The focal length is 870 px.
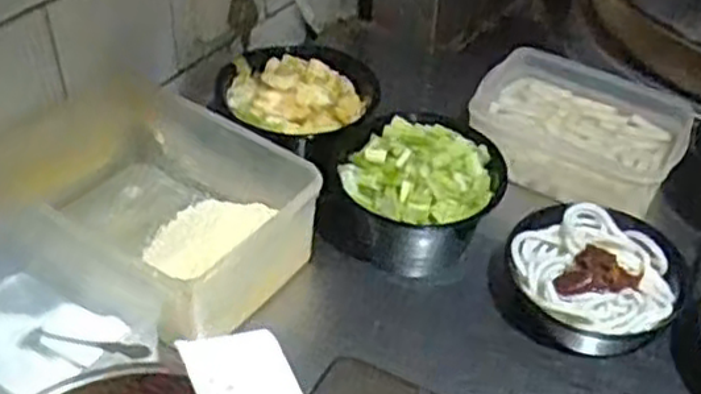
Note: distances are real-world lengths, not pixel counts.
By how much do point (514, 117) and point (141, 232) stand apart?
1.393 feet

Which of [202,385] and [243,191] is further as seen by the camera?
[243,191]

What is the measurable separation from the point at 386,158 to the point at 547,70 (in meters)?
0.300

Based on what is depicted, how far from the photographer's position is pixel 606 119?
0.998 meters

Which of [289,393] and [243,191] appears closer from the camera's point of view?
[289,393]

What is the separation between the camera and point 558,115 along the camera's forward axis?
1.011m

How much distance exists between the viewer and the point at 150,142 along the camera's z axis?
3.094 ft

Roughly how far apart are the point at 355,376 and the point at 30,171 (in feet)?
1.313

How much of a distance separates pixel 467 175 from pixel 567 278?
139 millimetres

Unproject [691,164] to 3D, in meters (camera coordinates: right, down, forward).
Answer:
(0.373, -0.036, 0.937)

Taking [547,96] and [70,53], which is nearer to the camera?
[70,53]

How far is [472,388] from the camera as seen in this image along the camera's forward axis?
0.756 metres

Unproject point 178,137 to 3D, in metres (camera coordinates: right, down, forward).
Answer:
(-0.178, -0.062, 0.921)

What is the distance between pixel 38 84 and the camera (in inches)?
34.50

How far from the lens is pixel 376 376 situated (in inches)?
28.58

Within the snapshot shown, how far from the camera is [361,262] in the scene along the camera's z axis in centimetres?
87.4

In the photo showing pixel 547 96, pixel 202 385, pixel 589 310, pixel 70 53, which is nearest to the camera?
pixel 202 385

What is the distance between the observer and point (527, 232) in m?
0.843

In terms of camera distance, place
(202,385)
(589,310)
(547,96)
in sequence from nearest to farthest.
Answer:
(202,385), (589,310), (547,96)

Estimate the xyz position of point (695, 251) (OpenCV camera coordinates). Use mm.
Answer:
(366, 57, 908)

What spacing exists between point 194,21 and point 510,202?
411mm

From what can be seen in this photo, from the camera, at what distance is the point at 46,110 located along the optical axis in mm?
890

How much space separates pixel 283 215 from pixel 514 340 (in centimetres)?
24.7
